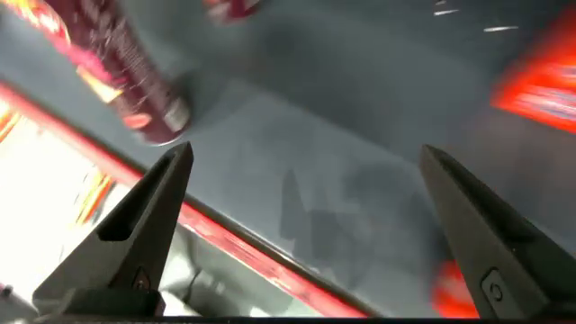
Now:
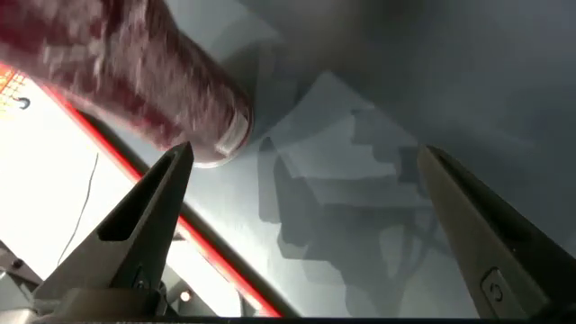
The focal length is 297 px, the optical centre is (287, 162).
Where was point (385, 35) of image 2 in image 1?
[274, 54]
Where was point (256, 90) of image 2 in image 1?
[195, 97]
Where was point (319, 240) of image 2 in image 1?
[248, 181]
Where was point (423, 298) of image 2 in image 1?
[323, 204]
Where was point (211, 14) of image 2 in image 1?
[161, 57]
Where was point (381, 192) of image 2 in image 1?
[285, 144]
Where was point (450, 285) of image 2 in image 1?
[339, 193]
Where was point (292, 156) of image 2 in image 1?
[223, 132]
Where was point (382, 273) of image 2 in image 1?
[293, 193]
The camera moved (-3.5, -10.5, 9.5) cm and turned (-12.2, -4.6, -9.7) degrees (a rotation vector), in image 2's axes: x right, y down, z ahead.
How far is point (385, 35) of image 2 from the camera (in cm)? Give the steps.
Match in image 1: (274, 54)
Lens distortion: small
Without the rotation = (274, 54) rotated by (12.2, 4.6, 9.7) degrees = (324, -24)
Shift in x = 324 − 385 = -61 px
Pixels from centre = 324 − 287 = 37 px
Depth = (focal length × move right − pixels from centre × move ahead) ÷ shift = (297 × (-3.5) − 37 × 9.5) ÷ (-61) = (-1039.5 − 351.5) ÷ (-61) = -1391 ÷ (-61) = 22.8 cm
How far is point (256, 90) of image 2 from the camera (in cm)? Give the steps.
Match in image 1: (195, 97)
Lens distortion: small
Without the rotation = (195, 97) rotated by (12.2, 4.6, 9.7) degrees = (233, 15)
Shift in y = 15 − 90 = -75 px
Pixels from centre = 15 − 162 = -147 px
Depth = (focal length × move down − pixels from centre × move ahead) ÷ shift = (297 × (-10.5) − (-147) × 9.5) ÷ (-75) = (-3118.5 − (-1396.5)) ÷ (-75) = -1722 ÷ (-75) = 23.0 cm
